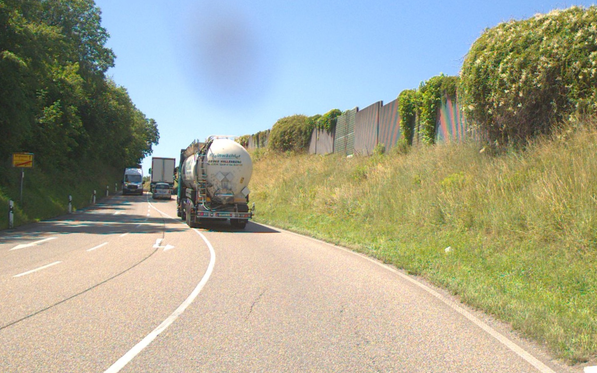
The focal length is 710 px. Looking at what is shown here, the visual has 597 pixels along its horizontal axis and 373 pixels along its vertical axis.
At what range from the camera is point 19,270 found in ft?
46.8

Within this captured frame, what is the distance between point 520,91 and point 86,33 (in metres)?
56.0

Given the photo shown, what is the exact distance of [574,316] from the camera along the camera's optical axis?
8.06m

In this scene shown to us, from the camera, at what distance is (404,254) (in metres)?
16.3

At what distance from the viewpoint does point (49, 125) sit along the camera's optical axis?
48.2 meters

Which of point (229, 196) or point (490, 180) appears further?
point (229, 196)

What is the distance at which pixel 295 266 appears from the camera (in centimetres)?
1539

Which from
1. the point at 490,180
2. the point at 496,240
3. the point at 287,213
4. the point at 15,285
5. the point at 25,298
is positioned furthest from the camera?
the point at 287,213

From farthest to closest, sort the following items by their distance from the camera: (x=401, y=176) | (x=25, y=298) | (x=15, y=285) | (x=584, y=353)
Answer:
(x=401, y=176) > (x=15, y=285) > (x=25, y=298) > (x=584, y=353)

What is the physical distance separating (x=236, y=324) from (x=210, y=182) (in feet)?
71.3

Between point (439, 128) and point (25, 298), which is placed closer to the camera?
point (25, 298)

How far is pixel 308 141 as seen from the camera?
207 ft

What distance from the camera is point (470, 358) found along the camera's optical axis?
21.4 feet

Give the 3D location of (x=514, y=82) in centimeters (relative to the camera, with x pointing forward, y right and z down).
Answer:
(2144, 666, -306)

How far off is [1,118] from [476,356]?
118ft

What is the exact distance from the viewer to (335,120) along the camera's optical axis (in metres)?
56.0

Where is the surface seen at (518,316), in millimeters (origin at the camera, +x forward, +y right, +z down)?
(8258, 2607, 1473)

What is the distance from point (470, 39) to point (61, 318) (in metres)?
20.0

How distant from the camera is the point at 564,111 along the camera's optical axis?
20.4 metres

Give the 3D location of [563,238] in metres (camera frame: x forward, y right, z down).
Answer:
(13.39, 5.13, 0.95)

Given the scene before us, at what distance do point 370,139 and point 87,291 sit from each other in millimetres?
37589

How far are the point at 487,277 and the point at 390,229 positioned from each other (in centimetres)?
1249

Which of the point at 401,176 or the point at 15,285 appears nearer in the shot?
the point at 15,285
